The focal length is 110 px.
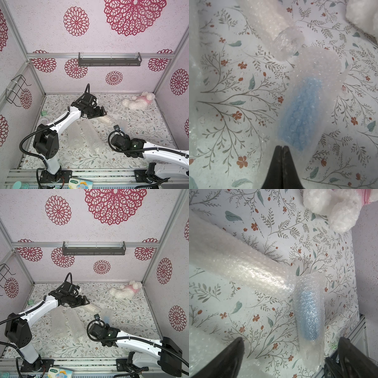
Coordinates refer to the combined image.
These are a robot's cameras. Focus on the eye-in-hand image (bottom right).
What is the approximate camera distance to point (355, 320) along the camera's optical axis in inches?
20.36

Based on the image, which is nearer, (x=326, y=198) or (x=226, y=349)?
(x=226, y=349)

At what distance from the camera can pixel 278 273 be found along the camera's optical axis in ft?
0.698

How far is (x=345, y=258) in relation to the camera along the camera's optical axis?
448 mm

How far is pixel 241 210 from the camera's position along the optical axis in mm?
232

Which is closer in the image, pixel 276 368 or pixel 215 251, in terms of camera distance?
pixel 215 251

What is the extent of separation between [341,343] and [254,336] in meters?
0.217

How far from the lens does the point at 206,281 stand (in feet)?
0.679

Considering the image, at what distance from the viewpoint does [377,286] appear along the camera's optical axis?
525 mm

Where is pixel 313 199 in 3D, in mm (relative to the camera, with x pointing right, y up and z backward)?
(82, 212, -276)

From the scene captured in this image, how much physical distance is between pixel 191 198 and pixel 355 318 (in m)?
0.691

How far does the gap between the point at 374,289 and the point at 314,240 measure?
47.0cm

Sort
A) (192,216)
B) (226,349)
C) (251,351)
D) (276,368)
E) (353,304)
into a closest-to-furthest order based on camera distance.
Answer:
(226,349), (192,216), (251,351), (276,368), (353,304)

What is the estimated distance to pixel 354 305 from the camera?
1.661 feet

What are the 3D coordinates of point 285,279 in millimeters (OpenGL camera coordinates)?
(4, 7, -219)

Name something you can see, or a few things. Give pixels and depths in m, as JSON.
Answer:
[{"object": "vase", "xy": [307, 313], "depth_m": 0.298}]

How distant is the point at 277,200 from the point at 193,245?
222 mm

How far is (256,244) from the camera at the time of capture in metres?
0.251
